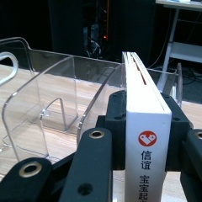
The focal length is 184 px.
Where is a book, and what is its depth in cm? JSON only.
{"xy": [144, 139], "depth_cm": 7.5}
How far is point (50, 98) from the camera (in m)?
0.25
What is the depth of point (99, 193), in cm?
4.8
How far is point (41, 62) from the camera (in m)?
0.29
